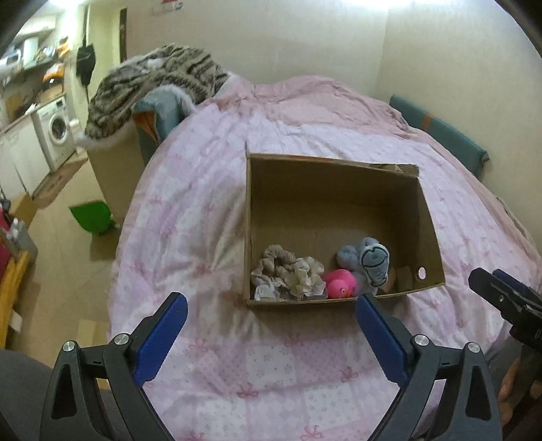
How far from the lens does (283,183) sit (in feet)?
1.069

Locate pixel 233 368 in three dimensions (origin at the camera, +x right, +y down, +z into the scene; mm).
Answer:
(-46, 176, 212)

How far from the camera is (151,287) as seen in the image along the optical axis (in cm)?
29.1

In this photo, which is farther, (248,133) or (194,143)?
(248,133)

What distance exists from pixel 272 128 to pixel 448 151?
0.932m

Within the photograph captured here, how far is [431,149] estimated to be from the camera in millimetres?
826

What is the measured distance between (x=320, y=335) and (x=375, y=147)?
77.7cm

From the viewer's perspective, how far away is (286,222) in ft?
1.164

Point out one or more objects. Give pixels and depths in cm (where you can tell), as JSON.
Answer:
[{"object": "teal cushion", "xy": [441, 131], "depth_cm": 90.7}, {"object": "washing machine", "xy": [57, 129]}, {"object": "pink toy", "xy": [340, 283], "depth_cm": 26.6}, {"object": "blue plush", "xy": [368, 260], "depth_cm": 27.2}, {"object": "green dustpan", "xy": [94, 218], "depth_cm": 82.7}, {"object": "pink patterned bedspread", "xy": [204, 211], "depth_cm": 39.0}]

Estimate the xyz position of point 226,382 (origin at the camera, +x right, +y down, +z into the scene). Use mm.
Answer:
(-54, 190, 198)

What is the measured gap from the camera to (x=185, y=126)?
20.87 inches

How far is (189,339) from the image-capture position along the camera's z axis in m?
0.232

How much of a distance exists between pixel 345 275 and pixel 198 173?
0.368m

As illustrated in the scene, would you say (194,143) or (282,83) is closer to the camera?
(194,143)

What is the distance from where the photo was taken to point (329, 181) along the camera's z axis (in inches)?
12.63

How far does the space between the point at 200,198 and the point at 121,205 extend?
68.5cm

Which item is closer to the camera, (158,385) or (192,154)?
(158,385)

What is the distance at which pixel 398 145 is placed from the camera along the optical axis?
85.7cm
